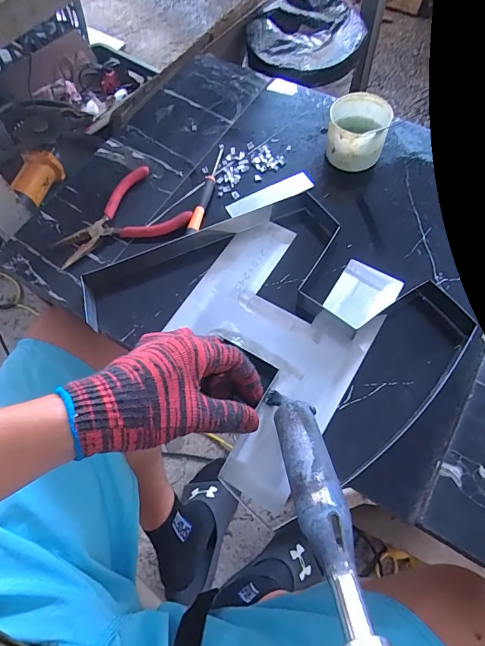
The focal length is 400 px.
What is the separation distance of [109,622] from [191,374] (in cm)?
23.6

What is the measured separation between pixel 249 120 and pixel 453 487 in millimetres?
467

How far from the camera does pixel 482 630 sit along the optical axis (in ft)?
1.071

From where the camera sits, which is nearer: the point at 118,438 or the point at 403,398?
the point at 118,438

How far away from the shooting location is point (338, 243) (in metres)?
0.422

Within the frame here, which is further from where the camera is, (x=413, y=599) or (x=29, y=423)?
(x=413, y=599)

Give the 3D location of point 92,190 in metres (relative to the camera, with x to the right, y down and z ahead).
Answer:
(-0.183, -0.161, 0.482)

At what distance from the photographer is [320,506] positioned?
23.5 centimetres

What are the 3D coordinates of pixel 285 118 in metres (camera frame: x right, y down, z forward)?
(0.055, -0.264, 0.511)

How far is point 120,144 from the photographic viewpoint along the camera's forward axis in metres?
0.509

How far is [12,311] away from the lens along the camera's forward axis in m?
1.099

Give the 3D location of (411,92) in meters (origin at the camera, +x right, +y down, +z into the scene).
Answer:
(0.586, -0.800, 1.377)

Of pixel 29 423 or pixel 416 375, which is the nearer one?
pixel 29 423

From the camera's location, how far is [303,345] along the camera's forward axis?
376 mm

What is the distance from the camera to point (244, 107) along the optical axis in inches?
20.75

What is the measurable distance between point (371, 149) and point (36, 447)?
1.397 feet

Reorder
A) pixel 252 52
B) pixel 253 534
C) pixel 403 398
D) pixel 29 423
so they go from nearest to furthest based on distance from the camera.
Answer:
pixel 29 423 → pixel 403 398 → pixel 253 534 → pixel 252 52

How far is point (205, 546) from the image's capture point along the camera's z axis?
0.727 metres

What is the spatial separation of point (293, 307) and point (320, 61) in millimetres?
946

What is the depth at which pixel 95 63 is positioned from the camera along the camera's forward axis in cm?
125.4

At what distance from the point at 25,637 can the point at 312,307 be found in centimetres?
37.0

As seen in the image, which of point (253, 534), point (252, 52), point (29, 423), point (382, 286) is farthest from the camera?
point (252, 52)

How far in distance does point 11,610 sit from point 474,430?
426 mm
